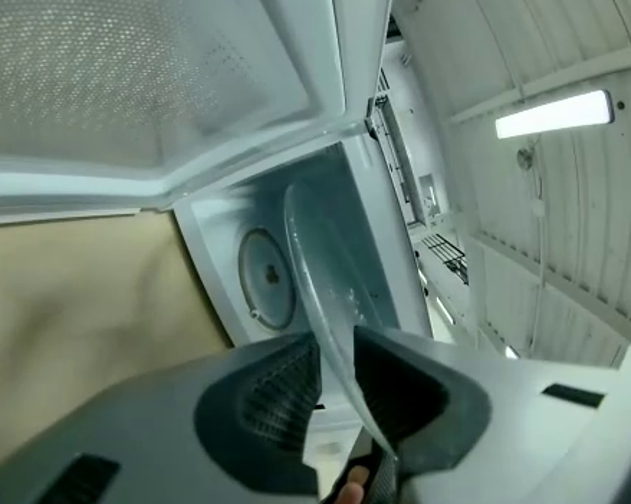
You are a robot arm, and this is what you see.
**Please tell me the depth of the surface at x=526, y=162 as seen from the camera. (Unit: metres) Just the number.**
1.23

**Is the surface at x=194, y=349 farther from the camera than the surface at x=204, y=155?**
Yes

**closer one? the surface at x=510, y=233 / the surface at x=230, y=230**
surface at x=230, y=230

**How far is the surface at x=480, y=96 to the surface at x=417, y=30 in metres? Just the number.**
1.56

